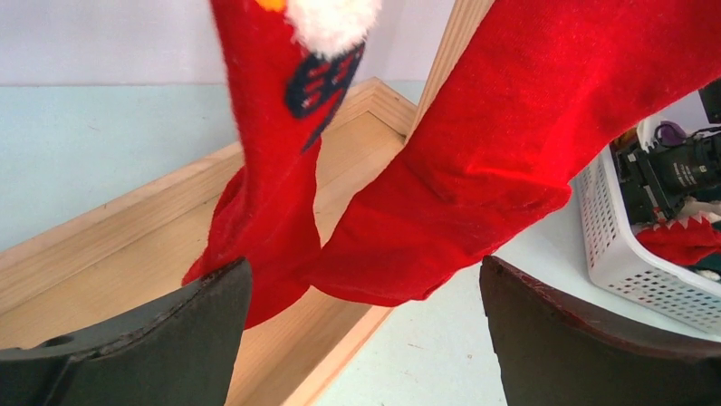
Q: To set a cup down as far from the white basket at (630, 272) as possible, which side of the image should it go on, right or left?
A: left
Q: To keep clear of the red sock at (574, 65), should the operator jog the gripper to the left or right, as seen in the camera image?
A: left
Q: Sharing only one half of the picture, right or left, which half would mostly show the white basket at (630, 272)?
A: right
